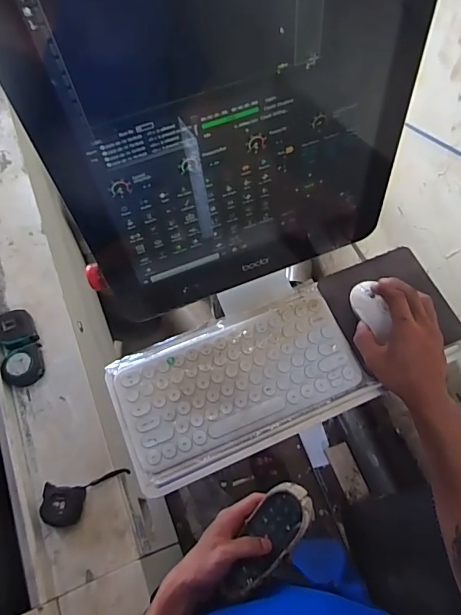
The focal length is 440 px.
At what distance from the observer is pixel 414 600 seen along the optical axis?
1.158 metres

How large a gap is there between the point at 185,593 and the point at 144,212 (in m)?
0.416

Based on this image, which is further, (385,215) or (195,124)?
(385,215)

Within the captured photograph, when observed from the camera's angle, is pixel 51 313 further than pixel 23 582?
Yes

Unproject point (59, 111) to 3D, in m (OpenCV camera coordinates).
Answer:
(-0.118, -0.135, 0.306)

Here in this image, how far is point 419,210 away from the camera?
97.9 centimetres

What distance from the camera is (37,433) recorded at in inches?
33.56

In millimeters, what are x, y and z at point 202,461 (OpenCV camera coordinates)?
(-33, 180, 517)

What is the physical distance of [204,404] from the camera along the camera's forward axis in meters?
0.532

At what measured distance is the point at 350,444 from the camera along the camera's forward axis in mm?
1531

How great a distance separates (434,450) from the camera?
0.491 metres

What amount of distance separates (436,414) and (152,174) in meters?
0.392

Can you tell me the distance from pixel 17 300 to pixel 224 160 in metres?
0.769

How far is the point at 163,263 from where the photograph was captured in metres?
0.471

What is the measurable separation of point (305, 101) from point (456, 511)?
1.434 ft

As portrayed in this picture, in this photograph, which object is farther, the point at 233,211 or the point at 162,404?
the point at 162,404

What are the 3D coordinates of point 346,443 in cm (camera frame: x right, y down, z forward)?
(40.9, 48.0, 156.3)

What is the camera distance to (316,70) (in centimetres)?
35.6

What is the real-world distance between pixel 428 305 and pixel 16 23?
0.487 m

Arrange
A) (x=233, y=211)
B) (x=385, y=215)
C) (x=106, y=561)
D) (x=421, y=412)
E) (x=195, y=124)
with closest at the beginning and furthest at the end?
(x=195, y=124), (x=233, y=211), (x=421, y=412), (x=106, y=561), (x=385, y=215)

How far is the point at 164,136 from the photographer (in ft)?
1.158

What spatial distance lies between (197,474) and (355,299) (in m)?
0.296

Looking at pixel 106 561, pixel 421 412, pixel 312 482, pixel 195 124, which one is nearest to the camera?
pixel 195 124
